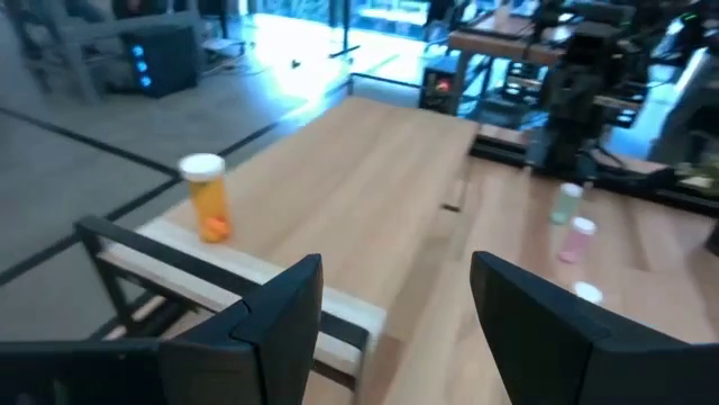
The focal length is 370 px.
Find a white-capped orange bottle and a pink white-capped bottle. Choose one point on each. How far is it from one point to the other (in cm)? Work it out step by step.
White-capped orange bottle: at (203, 164), depth ≈ 23.9 cm
Pink white-capped bottle: at (573, 251), depth ≈ 49.5 cm
Gap in the image plane ≈ 40.3 cm
Depth gap = 49.5 - 23.9 = 25.6 cm
Straight-line distance = √(gap in the image plane² + depth gap²) = √(40.3² + 25.6²) = 47.7 cm
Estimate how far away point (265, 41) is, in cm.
459.1
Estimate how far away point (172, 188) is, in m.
2.00
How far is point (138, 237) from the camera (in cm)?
23.7
